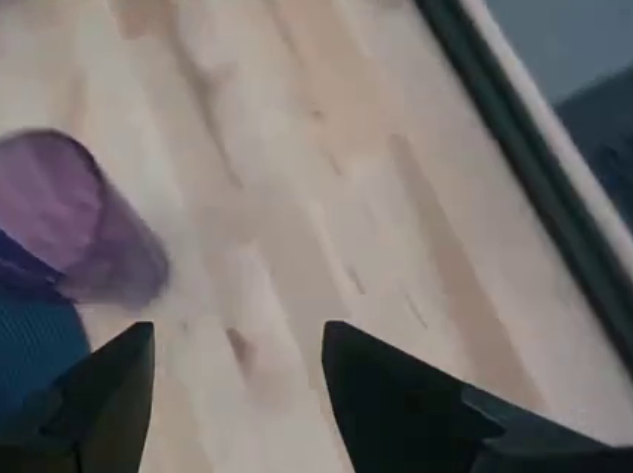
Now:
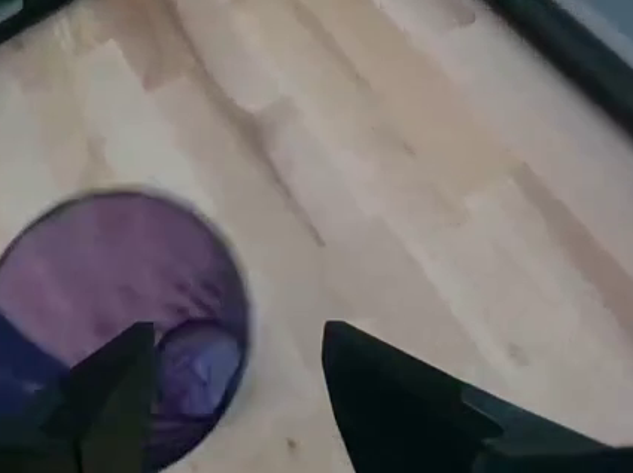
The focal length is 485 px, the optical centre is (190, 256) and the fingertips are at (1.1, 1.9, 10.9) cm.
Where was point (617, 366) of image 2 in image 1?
[436, 319]
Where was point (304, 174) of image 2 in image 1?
[233, 126]
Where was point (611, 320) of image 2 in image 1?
[438, 282]
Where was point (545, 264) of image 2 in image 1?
[397, 222]
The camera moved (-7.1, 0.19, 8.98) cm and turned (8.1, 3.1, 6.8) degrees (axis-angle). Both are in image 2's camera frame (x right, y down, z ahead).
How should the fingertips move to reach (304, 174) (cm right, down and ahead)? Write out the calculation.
Match in image 1: (233, 126)
Lens distortion: small
Corrected for the turn = (233, 126) rotated by (-8.1, -3.1, -6.8) degrees = (195, 195)
Disparity in x = 195 - 304 = -109 px
Pixels from centre = 195 - 190 = 5 px
Depth = (focal length * move right - pixels from centre * move ahead) / disparity = (485 * (-7.1) - 5 * 8.98) / (-109) = (-3443.5 - 44.9) / (-109) = -3488.4 / (-109) = 32.0 cm
Right of the camera = (x - centre x) * depth / focal length = (304 - 190) * 32.0 / 485 = 7.5 cm
Down from the camera = (y - centre y) * depth / focal length = (174 - 256) * 32.0 / 485 = -5.4 cm
Offset = (right, down, depth) - fingertips = (7.5, -5.4, 32.0) - (1.1, 1.9, 10.9) = (6.4, -7.3, 21.1) cm
Between the fingers? no
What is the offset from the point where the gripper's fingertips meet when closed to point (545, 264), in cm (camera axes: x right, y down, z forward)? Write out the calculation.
Match in image 1: (397, 222)
Lens distortion: small
Corrected for the turn = (397, 222) rotated by (-8.1, -3.1, -6.8) degrees = (365, 268)
Disparity in x = 365 - 545 = -180 px
Pixels from centre = 365 - 190 = 175 px
Depth = (focal length * move right - pixels from centre * move ahead) / disparity = (485 * (-7.1) - 175 * 8.98) / (-180) = (-3443.5 - 1571.5) / (-180) = -5015 / (-180) = 27.9 cm
Right of the camera: about 20.7 cm
Down from the camera: about 0.5 cm
Offset = (right, down, depth) - fingertips = (20.7, 0.5, 27.9) - (1.1, 1.9, 10.9) = (19.6, -1.4, 17.0) cm
Between the fingers? no
